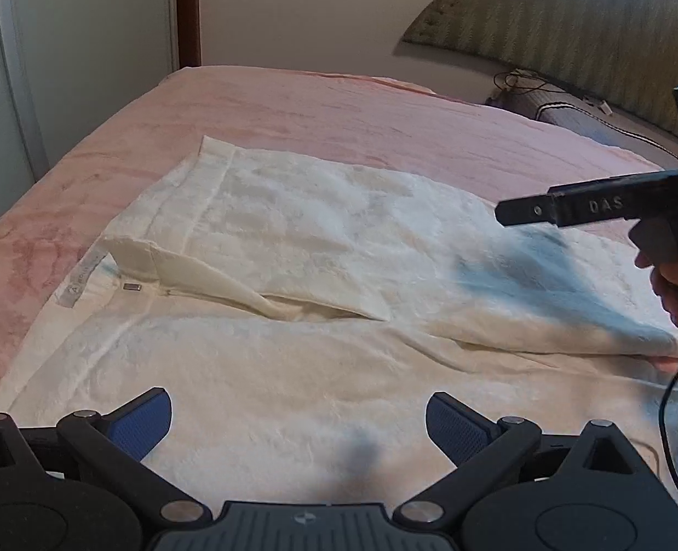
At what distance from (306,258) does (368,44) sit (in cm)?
125.6

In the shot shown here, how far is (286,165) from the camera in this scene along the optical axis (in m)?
0.393

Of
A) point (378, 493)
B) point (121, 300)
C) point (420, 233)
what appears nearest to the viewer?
point (378, 493)

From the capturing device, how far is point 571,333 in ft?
0.850

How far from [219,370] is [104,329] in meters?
0.072

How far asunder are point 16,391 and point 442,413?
20.8cm

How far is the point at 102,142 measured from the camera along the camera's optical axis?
1.265 ft

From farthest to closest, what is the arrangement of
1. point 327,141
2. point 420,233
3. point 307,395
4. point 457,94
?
point 457,94, point 327,141, point 420,233, point 307,395

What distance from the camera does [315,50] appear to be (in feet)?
4.270

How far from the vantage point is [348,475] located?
175mm

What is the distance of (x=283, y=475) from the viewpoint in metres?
0.170

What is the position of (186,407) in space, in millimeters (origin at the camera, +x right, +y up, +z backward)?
(-74, -64, -182)

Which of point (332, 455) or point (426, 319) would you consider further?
point (426, 319)

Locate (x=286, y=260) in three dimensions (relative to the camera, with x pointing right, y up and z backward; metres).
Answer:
(-0.038, 0.011, -0.296)

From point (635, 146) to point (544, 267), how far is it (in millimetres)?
958

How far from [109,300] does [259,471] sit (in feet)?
0.494

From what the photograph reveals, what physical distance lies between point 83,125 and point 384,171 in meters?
0.851

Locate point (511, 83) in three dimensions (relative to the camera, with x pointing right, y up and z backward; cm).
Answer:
(57.3, 63.0, -115.2)

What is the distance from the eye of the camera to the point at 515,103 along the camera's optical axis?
43.94 inches

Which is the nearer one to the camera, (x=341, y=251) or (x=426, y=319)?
(x=426, y=319)

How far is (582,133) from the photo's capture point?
84.0 cm

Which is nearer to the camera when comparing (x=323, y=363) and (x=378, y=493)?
(x=378, y=493)

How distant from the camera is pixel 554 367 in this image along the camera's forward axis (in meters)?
0.240
